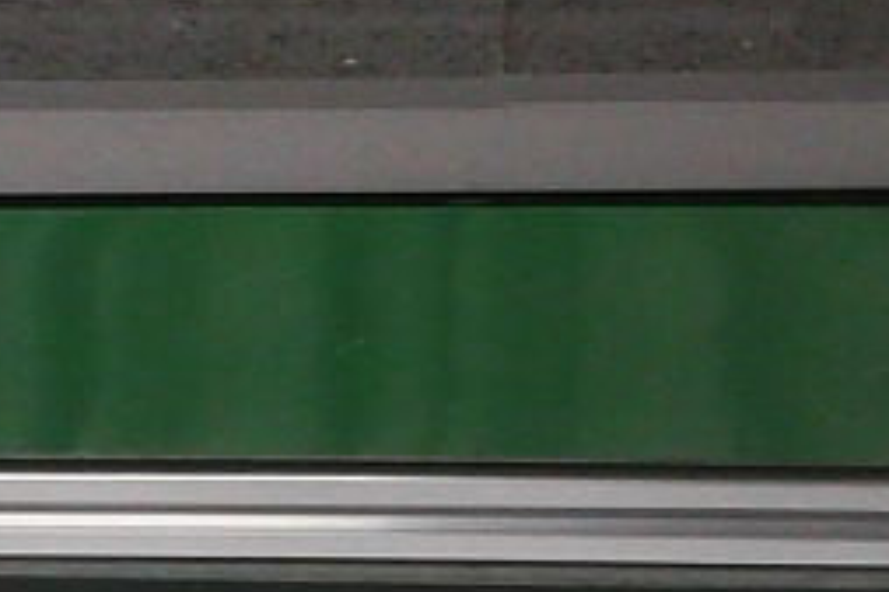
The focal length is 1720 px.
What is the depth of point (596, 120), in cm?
67.6
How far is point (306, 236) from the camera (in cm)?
47.1
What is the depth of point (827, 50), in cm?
64.9
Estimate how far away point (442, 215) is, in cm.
47.6
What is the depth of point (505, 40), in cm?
64.8
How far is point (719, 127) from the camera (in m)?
0.676
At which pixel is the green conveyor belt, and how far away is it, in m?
(596, 334), 0.405 m
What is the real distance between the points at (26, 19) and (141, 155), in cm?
7.5
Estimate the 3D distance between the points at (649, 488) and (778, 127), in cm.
36.8
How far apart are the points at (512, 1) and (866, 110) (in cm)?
15.2
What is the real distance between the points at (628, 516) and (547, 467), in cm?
2.1
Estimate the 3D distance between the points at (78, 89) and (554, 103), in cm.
18.7
